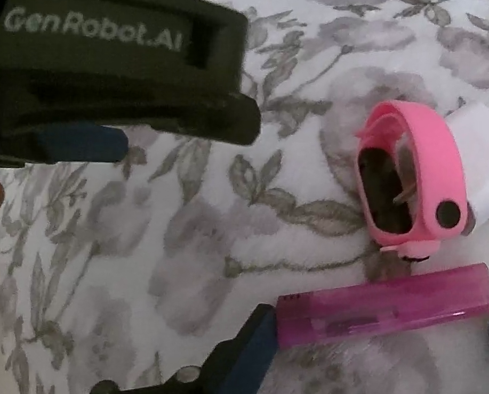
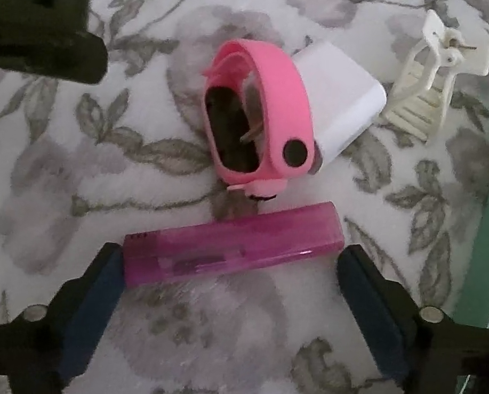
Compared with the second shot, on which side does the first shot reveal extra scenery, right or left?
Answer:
Left
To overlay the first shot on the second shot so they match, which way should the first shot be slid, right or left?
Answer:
Left
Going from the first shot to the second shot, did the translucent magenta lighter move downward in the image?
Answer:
No
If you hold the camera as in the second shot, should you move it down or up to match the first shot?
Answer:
Up
